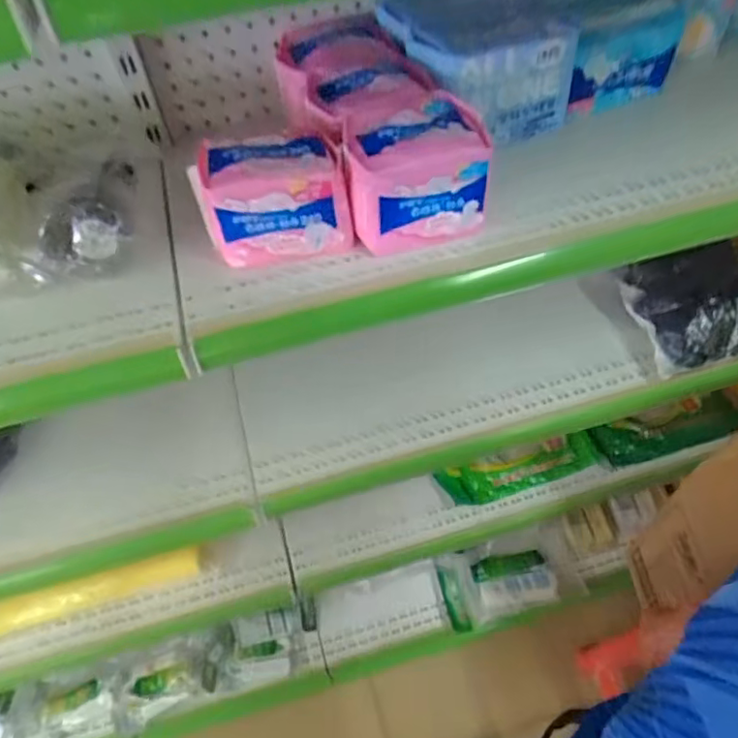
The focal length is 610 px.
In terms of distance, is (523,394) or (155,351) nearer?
(155,351)

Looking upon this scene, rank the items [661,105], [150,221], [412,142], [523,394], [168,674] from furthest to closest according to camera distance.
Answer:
[168,674], [523,394], [661,105], [150,221], [412,142]

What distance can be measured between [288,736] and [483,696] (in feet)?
1.58

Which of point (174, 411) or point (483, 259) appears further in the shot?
point (174, 411)

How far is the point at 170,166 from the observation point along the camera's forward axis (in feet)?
2.19

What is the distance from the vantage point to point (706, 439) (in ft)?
3.56

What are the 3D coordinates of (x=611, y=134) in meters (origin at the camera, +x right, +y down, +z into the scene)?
(0.285, -0.276, 0.713)

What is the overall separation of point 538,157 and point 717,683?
0.57 m

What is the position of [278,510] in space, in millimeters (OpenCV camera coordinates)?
(-116, 182, 775)

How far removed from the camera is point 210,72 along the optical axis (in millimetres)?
684

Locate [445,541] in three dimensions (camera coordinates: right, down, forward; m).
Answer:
(0.132, 0.301, 1.054)

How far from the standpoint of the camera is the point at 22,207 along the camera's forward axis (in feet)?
2.02

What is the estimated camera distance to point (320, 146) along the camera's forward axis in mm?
528

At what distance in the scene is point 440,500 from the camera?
1073mm

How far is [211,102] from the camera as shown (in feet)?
2.34

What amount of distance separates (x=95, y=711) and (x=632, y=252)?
4.302 feet

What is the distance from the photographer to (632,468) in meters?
1.09

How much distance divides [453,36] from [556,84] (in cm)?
12.8

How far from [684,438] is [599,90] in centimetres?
68.6

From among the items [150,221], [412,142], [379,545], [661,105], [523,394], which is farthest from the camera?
[379,545]

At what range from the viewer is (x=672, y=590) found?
1.06 metres

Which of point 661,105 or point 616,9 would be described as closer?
point 616,9
